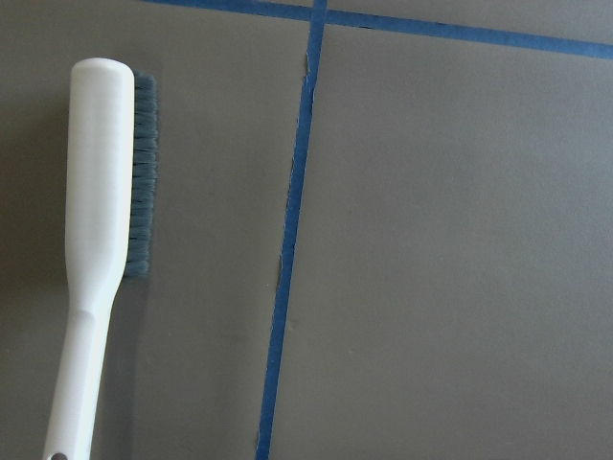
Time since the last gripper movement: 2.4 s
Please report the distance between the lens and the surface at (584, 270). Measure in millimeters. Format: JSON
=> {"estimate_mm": 330}
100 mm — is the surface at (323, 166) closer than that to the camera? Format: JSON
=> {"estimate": false}
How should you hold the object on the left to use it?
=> Grip its narrow handle, bristles facing the work.
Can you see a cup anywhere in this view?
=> No, there isn't one.
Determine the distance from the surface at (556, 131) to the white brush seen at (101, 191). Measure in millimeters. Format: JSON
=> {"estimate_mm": 319}
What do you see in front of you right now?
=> A white brush with grey-blue bristles lies on a grey surface marked with strips of blue tape.
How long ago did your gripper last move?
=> 2.4 seconds ago
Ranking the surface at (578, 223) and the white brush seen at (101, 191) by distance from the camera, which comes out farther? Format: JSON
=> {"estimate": "surface at (578, 223)"}
